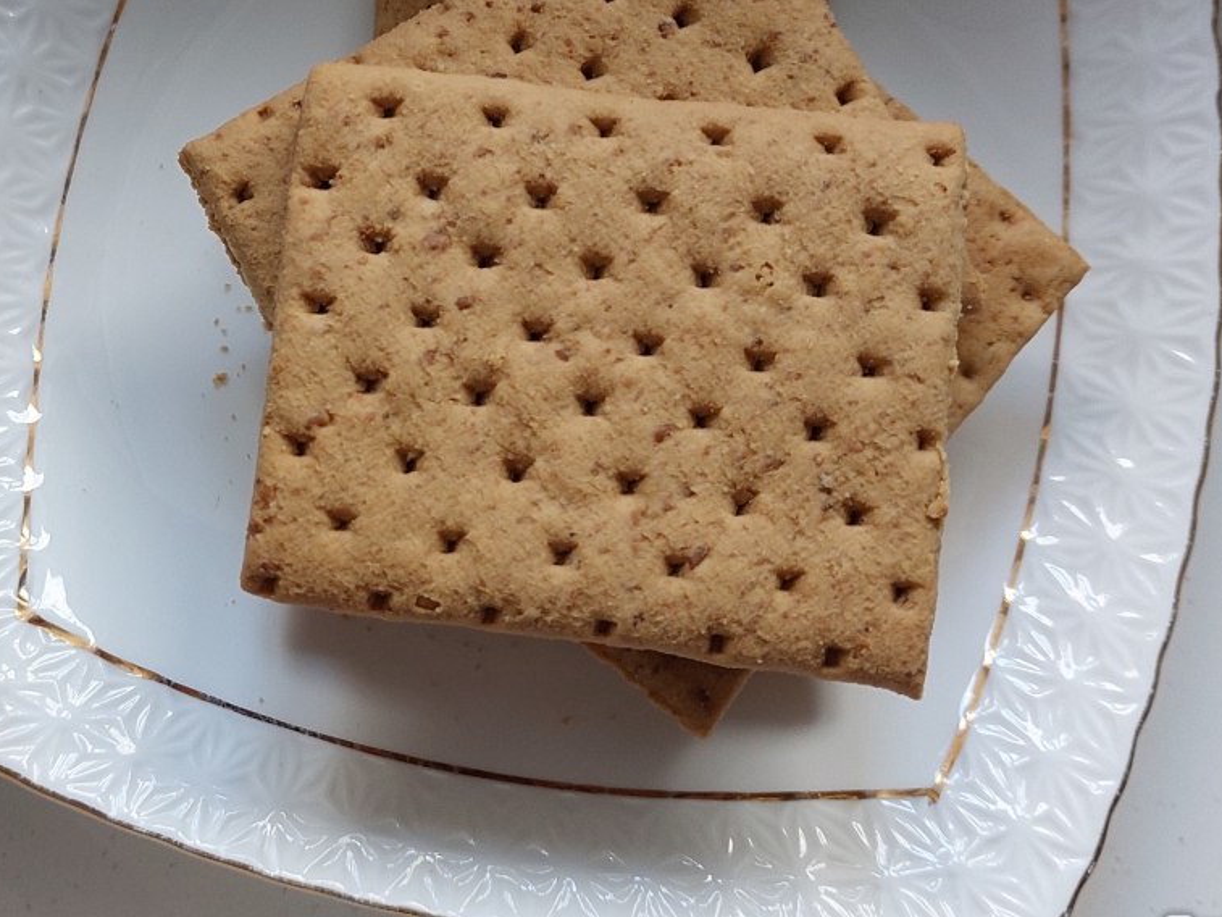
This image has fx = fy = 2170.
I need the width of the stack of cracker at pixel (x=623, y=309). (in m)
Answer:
0.092 m.
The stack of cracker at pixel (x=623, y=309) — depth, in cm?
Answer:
25.4 cm.
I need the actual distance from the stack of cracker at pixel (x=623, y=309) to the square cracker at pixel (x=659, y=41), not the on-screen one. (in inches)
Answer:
1.5 in.
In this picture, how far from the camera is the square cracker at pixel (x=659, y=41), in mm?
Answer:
272 mm.
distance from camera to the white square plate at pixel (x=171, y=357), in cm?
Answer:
28.2 cm.
